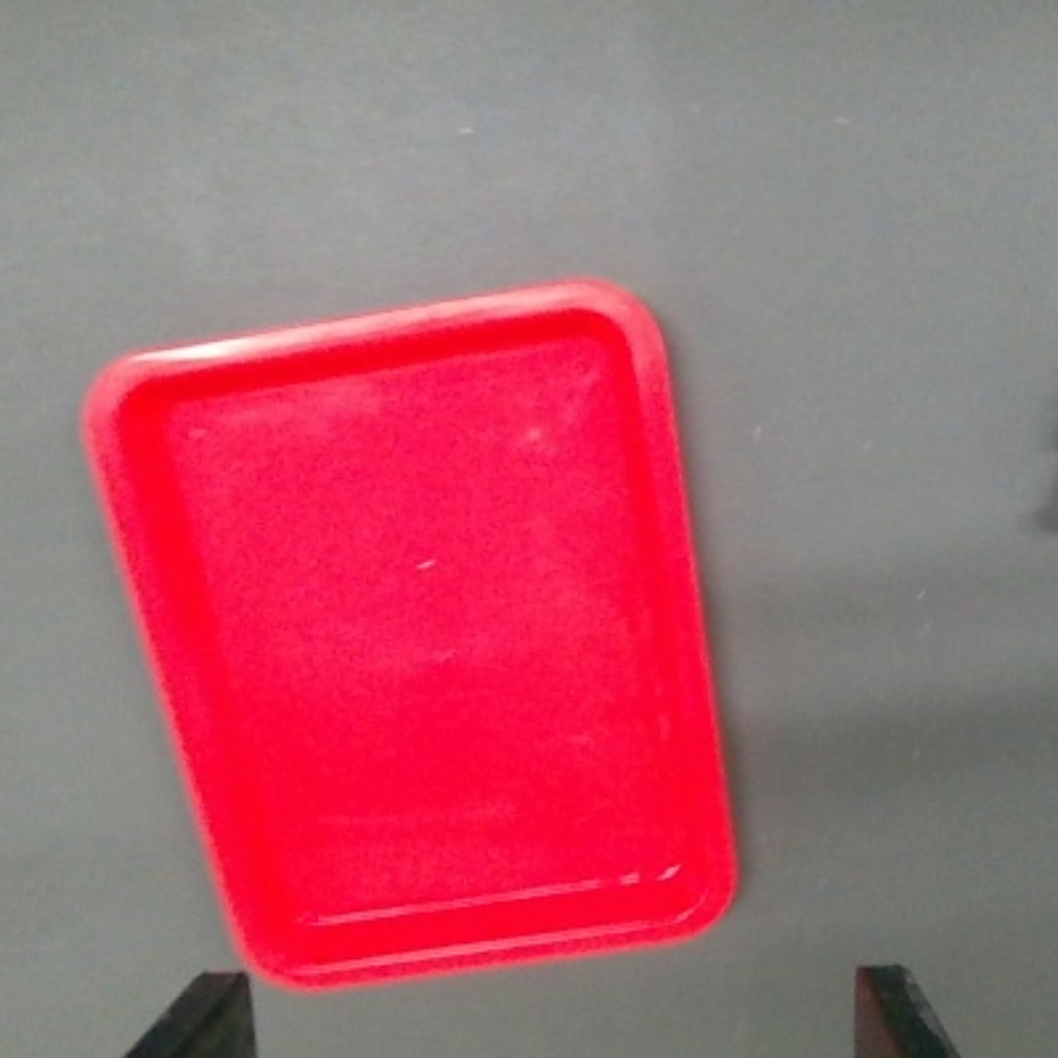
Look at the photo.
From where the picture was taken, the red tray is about 0.507 m away.
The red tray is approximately 0.266 m in width.
